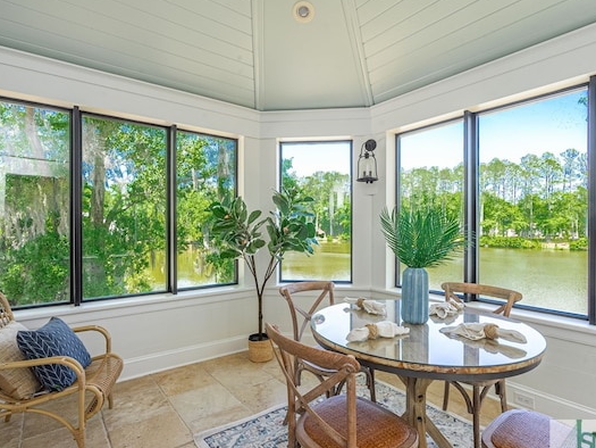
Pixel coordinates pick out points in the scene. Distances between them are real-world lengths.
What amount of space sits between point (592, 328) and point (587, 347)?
144 mm

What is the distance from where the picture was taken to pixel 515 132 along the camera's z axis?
9.47ft

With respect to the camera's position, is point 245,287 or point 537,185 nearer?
point 537,185

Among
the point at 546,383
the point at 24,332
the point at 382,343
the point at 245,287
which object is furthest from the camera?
the point at 245,287

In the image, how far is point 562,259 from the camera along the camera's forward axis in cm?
261

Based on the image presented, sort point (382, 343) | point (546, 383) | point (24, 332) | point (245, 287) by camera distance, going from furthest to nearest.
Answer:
point (245, 287) → point (546, 383) → point (24, 332) → point (382, 343)

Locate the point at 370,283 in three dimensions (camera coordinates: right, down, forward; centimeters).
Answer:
(86, 70, 387)

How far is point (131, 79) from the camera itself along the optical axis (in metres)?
3.23

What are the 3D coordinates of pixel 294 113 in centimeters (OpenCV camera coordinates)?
(-4, -133, 399)

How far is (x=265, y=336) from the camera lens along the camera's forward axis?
3646 mm

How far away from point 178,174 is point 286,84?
1572mm

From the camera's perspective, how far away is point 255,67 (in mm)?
3574

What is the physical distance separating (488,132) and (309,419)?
289 cm

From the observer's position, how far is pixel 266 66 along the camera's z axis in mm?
3598

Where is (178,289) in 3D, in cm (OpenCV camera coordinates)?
(-131, 72, 366)

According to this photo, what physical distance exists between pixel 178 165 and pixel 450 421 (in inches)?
136

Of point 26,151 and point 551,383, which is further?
point 26,151

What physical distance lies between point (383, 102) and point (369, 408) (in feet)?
10.3

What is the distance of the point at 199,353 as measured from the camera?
11.7 feet

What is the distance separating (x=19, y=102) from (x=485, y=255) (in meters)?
4.34

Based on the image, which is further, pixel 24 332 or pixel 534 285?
pixel 534 285

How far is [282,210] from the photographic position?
3.52m

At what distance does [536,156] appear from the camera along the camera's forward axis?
2763 millimetres
